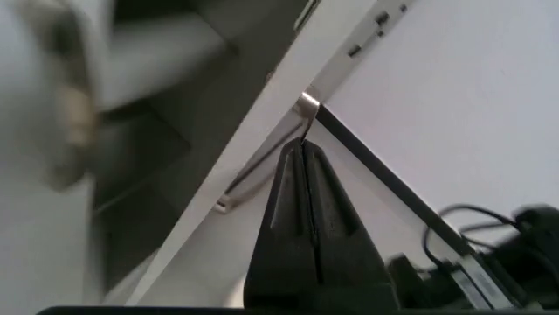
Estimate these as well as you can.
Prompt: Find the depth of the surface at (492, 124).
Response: 39.6 inches.

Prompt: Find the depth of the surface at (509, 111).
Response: 38.7 inches.

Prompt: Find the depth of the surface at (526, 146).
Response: 41.2 inches.

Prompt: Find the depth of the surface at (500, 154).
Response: 40.9 inches.

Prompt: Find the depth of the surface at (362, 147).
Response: 48.2 inches.

